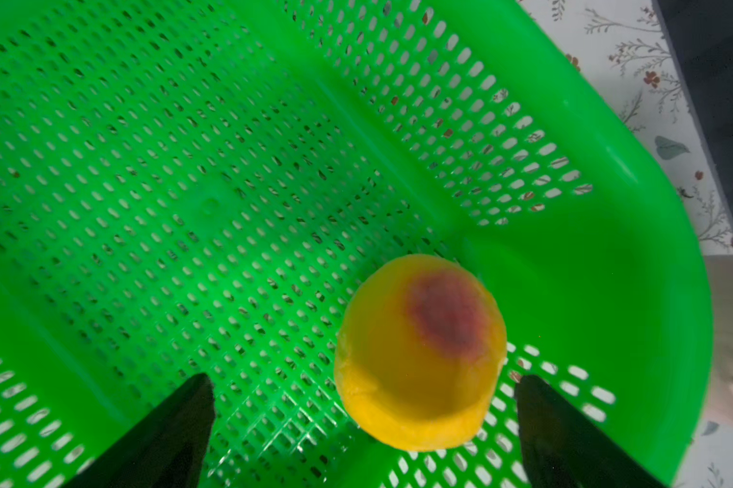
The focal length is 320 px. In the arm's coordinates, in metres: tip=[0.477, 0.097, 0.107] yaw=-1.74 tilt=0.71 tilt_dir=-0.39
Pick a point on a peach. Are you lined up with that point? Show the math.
Peach: pixel (422, 355)
Going straight down, the gripper lands at: (358, 372)
Error right in the picture ≈ 0.021 m
Error up in the picture ≈ 0.007 m
Picture right, in the arm's axes = (cos(yaw), sin(yaw)) = (cos(-1.74), sin(-1.74)) = (-0.168, -0.986)
Picture up, in the arm's axes = (-sin(yaw), cos(yaw)) = (0.986, -0.168)
Move = error right × picture right + error up × picture up = 0.021 × (-0.168, -0.986) + 0.007 × (0.986, -0.168) = (0.003, -0.022) m
Target = tip + move = (0.477, 0.097) + (0.003, -0.022) = (0.480, 0.075) m
Distance to move = √(0.003² + (-0.022)²) = 0.022 m
Lined up (within 0.02 m)? 0.022 ≥ 0.02, so no
